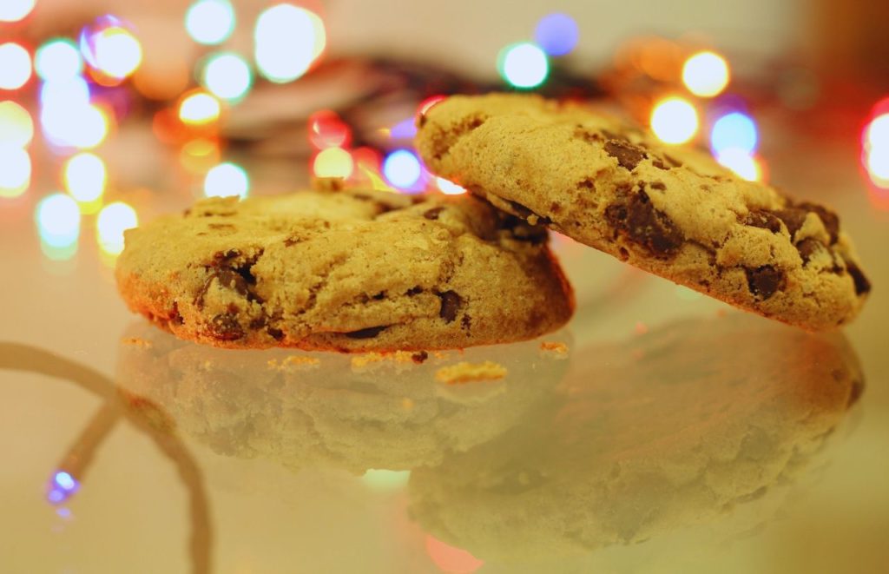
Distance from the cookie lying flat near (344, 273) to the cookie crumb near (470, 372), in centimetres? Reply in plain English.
Between the cookie crumb near (470, 372) and the cookie lying flat near (344, 273), the distance is 2.1 centimetres.
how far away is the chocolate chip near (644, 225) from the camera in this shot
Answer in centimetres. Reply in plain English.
Relative to the camera, the chocolate chip near (644, 225) sits at a depth of 16.5 centimetres.
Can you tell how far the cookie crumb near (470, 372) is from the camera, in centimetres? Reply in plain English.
The distance from the camera to the cookie crumb near (470, 372) is 17.5 centimetres.
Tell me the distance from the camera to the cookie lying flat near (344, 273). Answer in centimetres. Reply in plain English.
The cookie lying flat near (344, 273) has a depth from the camera of 17.1 centimetres.
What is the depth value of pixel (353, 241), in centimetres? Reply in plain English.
The distance between the lens and pixel (353, 241) is 17.4 centimetres.
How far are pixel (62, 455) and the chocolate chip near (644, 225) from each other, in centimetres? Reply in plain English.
The chocolate chip near (644, 225) lies at a distance from pixel (62, 455) of about 7.5 centimetres.
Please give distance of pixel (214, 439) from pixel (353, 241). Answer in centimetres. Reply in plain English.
Going straight from pixel (214, 439) to pixel (353, 241) covers 3.2 centimetres.
